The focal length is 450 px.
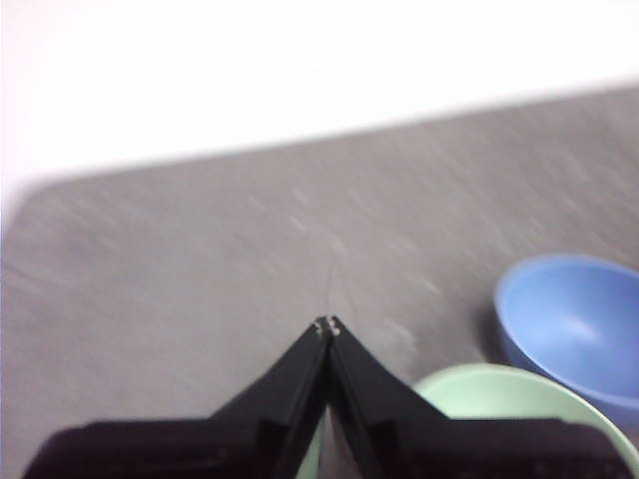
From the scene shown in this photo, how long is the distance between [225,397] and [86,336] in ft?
0.600

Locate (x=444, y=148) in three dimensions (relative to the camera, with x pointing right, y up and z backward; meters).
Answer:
(0.198, 0.155, -0.764)

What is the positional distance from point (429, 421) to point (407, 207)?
0.583 meters

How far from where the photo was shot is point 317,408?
0.106 meters

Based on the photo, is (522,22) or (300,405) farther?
(522,22)

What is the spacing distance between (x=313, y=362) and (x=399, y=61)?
0.789 meters

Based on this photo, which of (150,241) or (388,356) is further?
(150,241)

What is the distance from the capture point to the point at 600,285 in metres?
0.408

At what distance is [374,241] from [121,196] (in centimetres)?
41.8

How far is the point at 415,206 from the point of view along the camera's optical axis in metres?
0.636

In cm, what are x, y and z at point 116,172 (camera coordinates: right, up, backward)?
(-36.5, 11.8, -78.8)

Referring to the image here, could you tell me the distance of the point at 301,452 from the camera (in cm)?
8.7

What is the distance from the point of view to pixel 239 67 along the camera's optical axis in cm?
74.6

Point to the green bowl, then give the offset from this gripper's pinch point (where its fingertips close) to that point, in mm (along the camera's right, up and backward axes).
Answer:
[518,398], offset (137, -87, -193)

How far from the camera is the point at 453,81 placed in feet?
2.773

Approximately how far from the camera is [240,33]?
0.716 m

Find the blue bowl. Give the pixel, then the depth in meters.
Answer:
[575, 324], 0.423 meters

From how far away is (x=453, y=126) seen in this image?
823mm

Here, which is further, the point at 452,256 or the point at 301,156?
the point at 301,156
